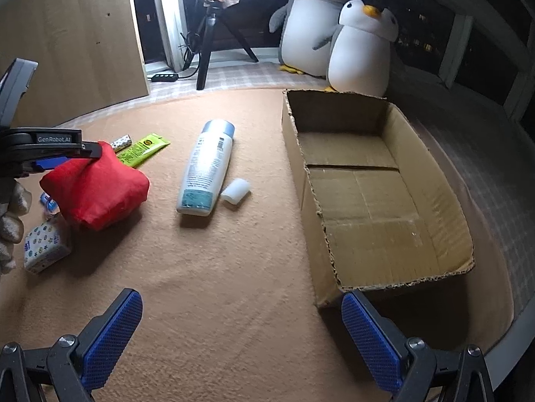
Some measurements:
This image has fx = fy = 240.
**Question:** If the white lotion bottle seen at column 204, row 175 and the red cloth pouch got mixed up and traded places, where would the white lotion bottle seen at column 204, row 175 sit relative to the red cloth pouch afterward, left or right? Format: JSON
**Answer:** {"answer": "left"}

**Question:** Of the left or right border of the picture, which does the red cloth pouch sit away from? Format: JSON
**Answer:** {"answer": "right"}

